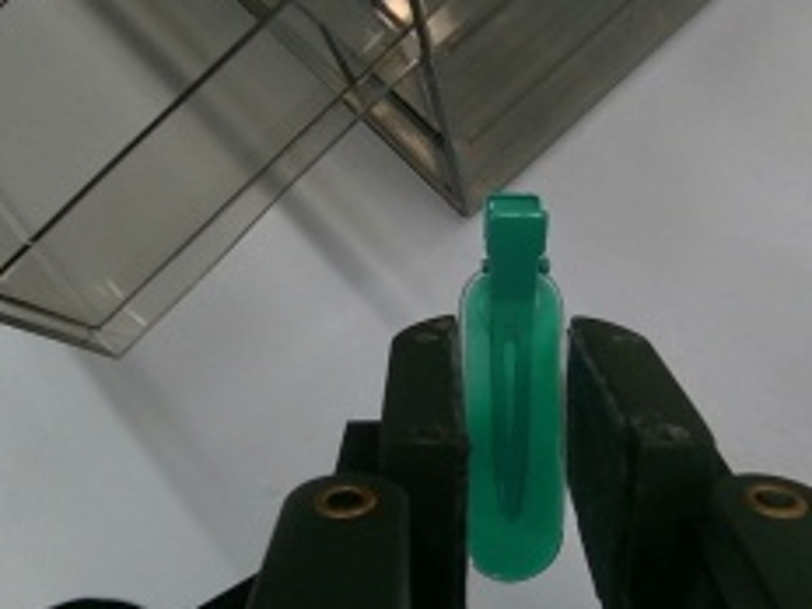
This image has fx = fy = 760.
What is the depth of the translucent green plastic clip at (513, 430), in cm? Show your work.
Actual size ≈ 5.0 cm
Edge pixels: (508, 194), (517, 582)
Apparent size = √((517 − 508)² + (582 − 194)²) = 388 px
Depth = focal length × actual size ÷ apparent size = 760 × 5.0 ÷ 388 = 9.8 cm
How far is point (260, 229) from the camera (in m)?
0.212
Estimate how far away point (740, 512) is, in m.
0.070
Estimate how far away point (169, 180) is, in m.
0.120
